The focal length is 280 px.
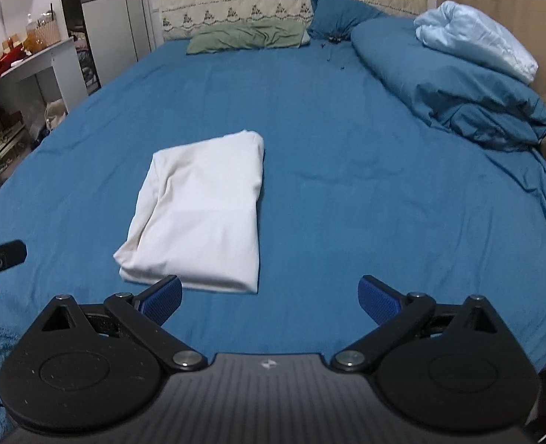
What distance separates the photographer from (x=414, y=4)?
1148 mm

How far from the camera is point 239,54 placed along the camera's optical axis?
1.130m

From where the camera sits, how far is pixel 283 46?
46.38 inches

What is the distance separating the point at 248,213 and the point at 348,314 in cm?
19.5

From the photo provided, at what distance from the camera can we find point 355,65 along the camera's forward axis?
96.8 cm

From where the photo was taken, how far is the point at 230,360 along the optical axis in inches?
2.27

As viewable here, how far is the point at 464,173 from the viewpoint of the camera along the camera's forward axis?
19.10 inches

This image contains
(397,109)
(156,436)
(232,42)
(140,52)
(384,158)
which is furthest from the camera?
(140,52)

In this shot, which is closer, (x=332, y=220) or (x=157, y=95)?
(x=332, y=220)

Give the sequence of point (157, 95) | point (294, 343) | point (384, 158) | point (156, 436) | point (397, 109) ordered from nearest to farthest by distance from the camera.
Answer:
point (156, 436) < point (294, 343) < point (384, 158) < point (397, 109) < point (157, 95)

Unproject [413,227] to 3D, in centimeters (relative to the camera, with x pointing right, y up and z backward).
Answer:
(22.4, -1.0, -40.4)

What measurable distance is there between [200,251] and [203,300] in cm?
6.5

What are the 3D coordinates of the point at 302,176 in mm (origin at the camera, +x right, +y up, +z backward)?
(53, 81, -493)

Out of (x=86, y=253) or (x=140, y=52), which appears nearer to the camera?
(x=86, y=253)

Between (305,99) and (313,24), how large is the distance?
39.21 inches

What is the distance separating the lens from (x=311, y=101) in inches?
28.22

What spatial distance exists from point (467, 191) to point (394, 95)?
0.402 meters

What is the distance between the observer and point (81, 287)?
1.127ft

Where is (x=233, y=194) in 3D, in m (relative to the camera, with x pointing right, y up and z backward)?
(-0.060, 0.042, -0.427)

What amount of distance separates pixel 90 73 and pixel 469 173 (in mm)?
1668

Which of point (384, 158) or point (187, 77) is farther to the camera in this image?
point (187, 77)

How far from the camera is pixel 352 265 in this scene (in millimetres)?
365

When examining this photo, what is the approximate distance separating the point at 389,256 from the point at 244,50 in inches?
49.99
